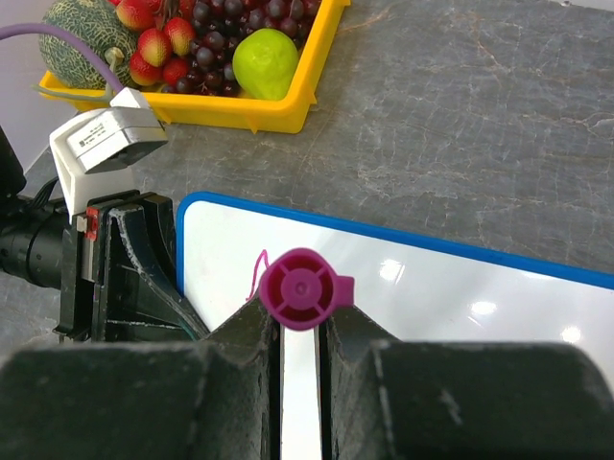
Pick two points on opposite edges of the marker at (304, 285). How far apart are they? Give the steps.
Actual size ≈ 1.7 cm
Edges: (284, 254), (326, 320)
Size in pixels = √((326 − 284)² + (320 − 254)²) = 78 px
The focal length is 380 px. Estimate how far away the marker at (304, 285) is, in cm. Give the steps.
Distance from the camera = focal length × actual size / size in pixels = 380 × 1.7 / 78 = 8.3 cm
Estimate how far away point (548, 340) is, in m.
0.18
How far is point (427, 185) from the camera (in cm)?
35.3
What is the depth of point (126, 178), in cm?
26.1
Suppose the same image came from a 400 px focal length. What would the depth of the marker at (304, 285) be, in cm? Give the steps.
Distance from the camera = focal length × actual size / size in pixels = 400 × 1.7 / 78 = 8.7 cm
